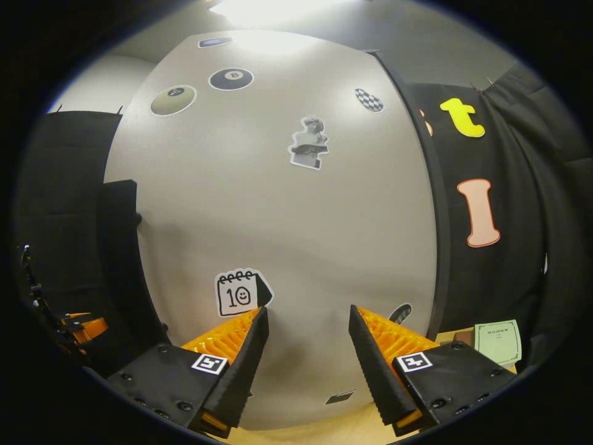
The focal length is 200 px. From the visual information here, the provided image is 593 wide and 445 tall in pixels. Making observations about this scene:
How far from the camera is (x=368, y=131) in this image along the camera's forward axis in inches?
7.04

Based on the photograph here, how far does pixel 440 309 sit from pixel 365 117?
313 millimetres

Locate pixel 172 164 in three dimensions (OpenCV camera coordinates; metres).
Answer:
(-0.089, -0.047, 0.116)

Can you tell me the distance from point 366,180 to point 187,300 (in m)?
0.190

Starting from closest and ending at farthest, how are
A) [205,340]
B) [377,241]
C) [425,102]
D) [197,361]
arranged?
[197,361] < [205,340] < [377,241] < [425,102]

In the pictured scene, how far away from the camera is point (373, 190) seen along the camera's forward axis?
0.584 feet

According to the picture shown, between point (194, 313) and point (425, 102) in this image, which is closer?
point (194, 313)

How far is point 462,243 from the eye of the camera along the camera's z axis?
55.6cm

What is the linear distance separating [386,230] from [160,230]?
0.642ft

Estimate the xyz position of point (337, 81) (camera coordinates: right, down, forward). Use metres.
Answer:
(0.045, -0.191, 0.174)

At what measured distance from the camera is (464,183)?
0.561 meters

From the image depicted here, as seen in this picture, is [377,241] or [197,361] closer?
[197,361]

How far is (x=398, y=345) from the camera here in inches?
2.91

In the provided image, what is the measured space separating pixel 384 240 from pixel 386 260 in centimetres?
2.3

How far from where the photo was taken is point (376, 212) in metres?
0.179

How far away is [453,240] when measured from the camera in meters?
0.578

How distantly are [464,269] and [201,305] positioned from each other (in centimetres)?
84.7

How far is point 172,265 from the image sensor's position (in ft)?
0.370

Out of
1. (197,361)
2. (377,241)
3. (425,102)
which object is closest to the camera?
(197,361)

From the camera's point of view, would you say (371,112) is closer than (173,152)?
No

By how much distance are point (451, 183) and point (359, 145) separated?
0.697 meters

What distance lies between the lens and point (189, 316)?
11.2 centimetres

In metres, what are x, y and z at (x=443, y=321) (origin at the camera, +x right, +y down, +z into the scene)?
(0.613, 0.473, 0.555)
